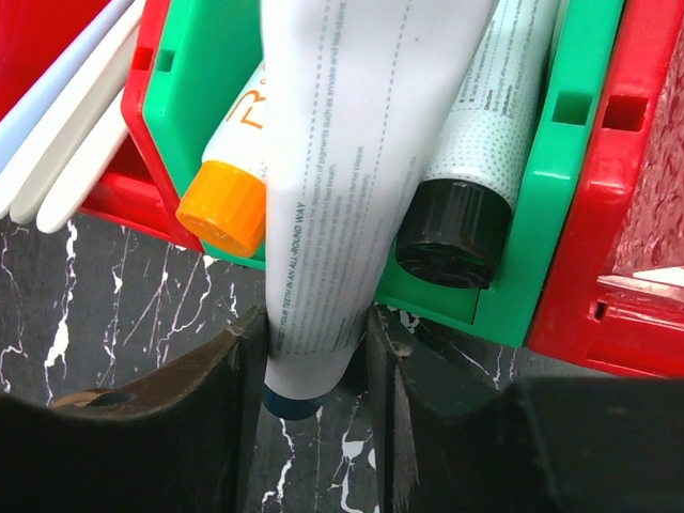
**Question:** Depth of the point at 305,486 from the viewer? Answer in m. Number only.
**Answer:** 0.192

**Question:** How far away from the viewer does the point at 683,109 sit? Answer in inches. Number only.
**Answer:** 5.8

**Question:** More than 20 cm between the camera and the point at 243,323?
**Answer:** no

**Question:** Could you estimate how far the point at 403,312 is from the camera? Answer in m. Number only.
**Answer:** 0.183

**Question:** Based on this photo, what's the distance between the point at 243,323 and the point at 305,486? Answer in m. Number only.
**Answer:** 0.106

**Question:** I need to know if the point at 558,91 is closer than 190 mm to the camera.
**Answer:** yes

